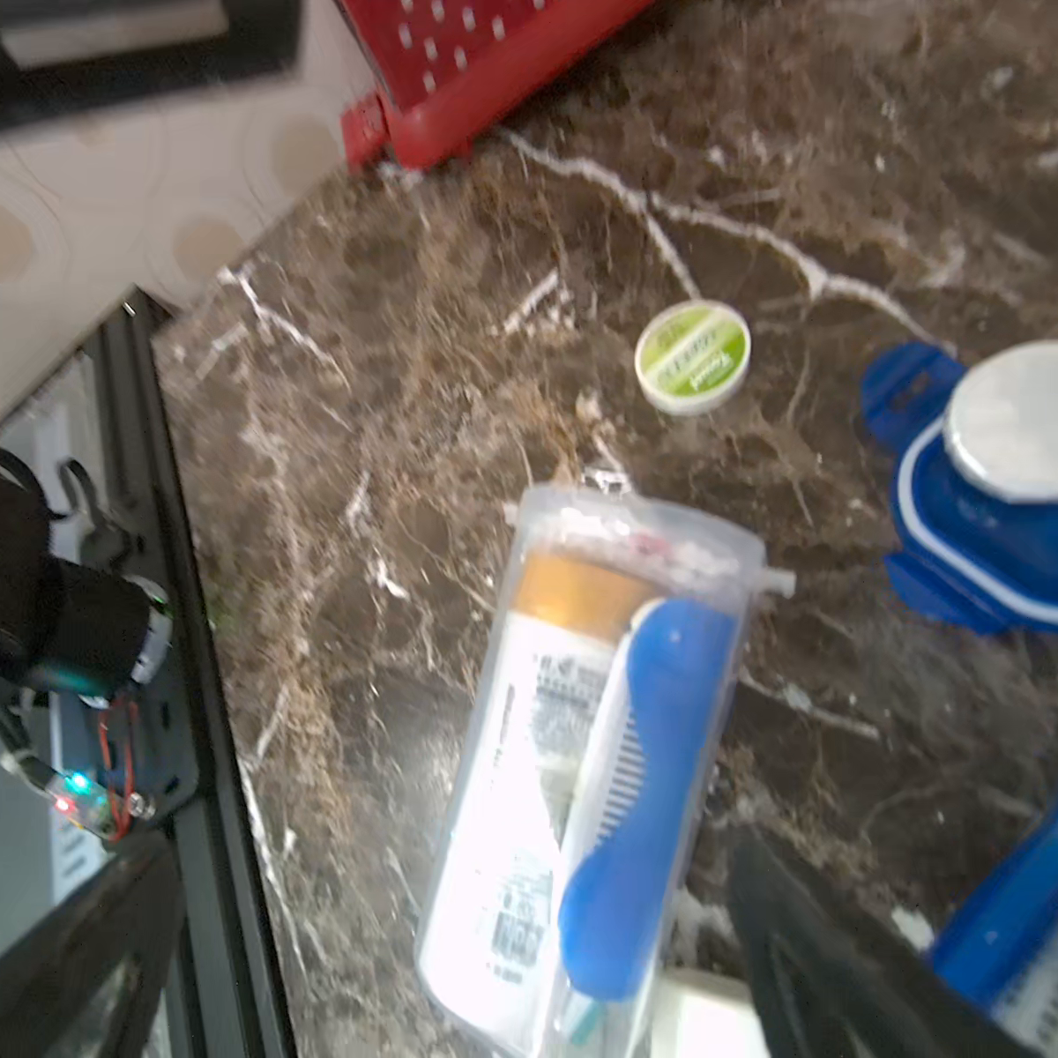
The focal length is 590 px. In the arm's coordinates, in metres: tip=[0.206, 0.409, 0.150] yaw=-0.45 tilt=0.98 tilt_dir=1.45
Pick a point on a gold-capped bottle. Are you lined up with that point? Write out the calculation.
Gold-capped bottle: at (525, 761)
Spot straight below the gripper: (575, 850)
Offset right in the picture ≈ -0.011 m
Offset up in the picture ≈ 0.021 m
Picture right, in the arm's axes = (cos(yaw), sin(yaw)) = (cos(-0.45), sin(-0.45)) = (0.900, -0.435)
Picture up, in the arm's axes = (-sin(yaw), cos(yaw)) = (0.435, 0.900)
Move = offset right * picture right + offset up * picture up = -0.011 * (0.900, -0.435) + 0.021 * (0.435, 0.900) = (-0.001, 0.024) m
New position = tip + move = (0.206, 0.409) + (-0.001, 0.024) = (0.205, 0.433) m
Distance to move = sqrt((-0.001)^2 + 0.024^2) = 0.024 m
Lined up (within 0.02 m)? 0.024 >= 0.02, so no
